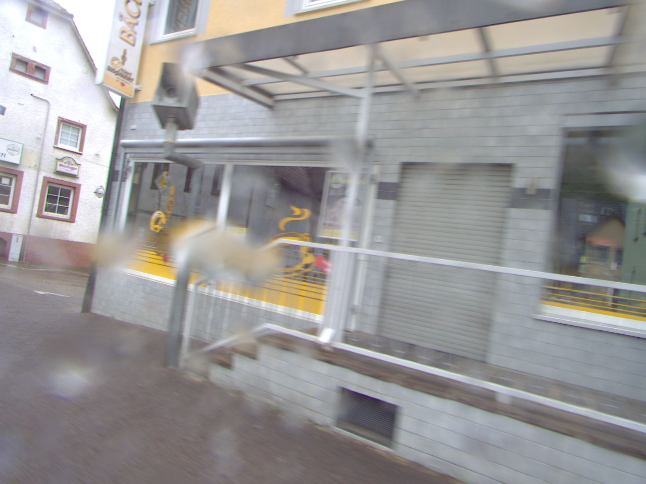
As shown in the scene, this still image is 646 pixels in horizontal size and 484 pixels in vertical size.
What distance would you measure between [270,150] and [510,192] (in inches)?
122

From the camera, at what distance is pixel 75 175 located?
1674 cm

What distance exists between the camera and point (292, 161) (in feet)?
18.3

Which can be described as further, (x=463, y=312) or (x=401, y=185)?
(x=401, y=185)

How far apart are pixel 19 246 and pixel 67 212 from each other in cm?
227

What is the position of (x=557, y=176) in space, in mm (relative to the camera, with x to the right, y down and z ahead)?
(2334, -622, 4030)

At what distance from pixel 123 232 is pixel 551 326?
691cm

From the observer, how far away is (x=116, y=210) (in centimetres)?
716

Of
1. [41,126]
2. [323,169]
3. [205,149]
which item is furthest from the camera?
[41,126]

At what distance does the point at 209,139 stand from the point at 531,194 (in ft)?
15.5

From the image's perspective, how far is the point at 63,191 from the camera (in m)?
19.7

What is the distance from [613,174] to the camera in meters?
5.87

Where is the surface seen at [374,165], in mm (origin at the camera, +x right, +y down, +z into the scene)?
(634, -902, 4953)

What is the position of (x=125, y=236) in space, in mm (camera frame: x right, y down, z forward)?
(-3653, -98, 7325)

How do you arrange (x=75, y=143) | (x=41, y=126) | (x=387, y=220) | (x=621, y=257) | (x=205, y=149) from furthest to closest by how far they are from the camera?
(x=75, y=143)
(x=41, y=126)
(x=621, y=257)
(x=205, y=149)
(x=387, y=220)

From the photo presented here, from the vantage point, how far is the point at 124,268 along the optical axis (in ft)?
23.4

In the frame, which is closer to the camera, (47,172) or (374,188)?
(374,188)

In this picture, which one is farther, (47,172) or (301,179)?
(47,172)

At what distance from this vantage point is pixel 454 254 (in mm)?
4545

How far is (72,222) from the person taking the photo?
55.2 ft

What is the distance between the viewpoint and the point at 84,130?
16943 mm

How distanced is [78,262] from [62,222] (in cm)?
177

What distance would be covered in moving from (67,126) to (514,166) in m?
18.2
